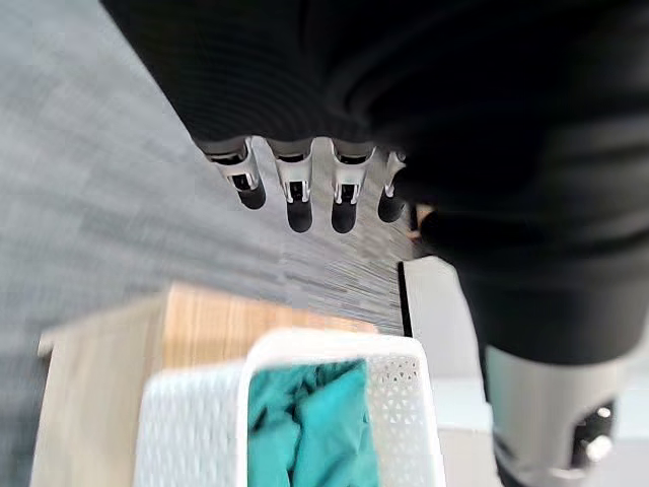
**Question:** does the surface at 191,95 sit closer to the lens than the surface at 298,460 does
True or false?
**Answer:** True

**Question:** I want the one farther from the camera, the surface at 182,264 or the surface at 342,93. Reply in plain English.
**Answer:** My answer is the surface at 182,264.

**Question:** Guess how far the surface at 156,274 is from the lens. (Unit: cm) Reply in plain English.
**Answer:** Close to 63.2 centimeters.

